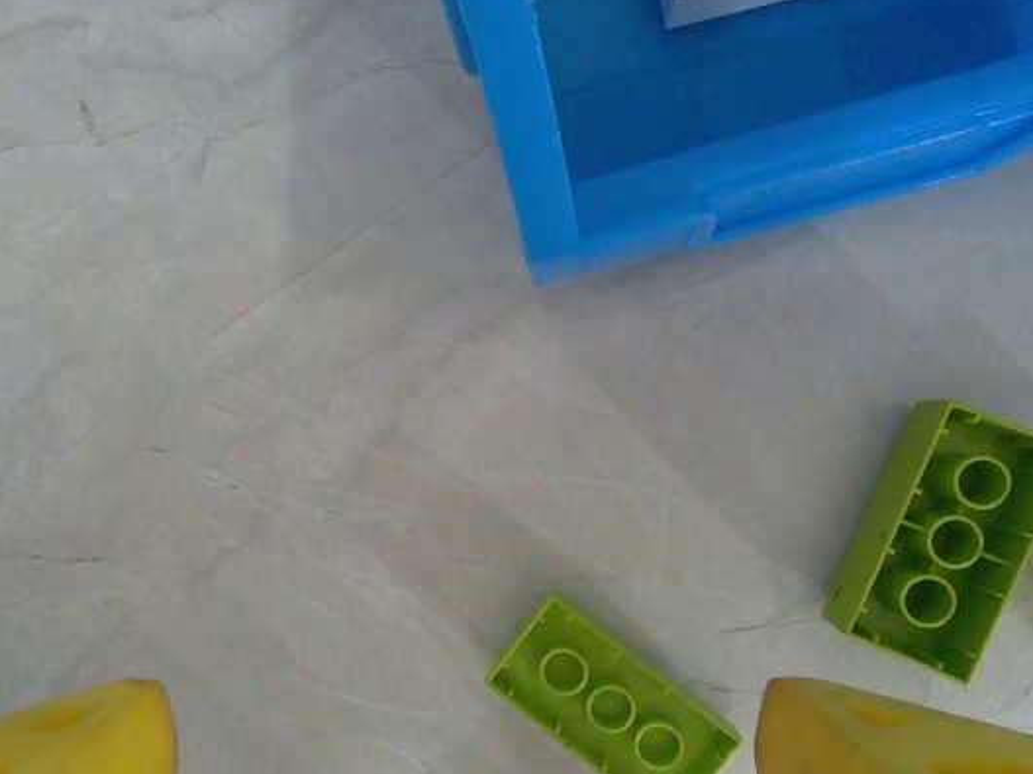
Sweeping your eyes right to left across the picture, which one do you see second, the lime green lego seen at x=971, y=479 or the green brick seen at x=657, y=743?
the green brick
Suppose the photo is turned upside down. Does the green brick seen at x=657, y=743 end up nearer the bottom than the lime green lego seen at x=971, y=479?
no
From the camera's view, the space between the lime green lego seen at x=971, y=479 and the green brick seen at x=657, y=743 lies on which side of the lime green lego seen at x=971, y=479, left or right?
left
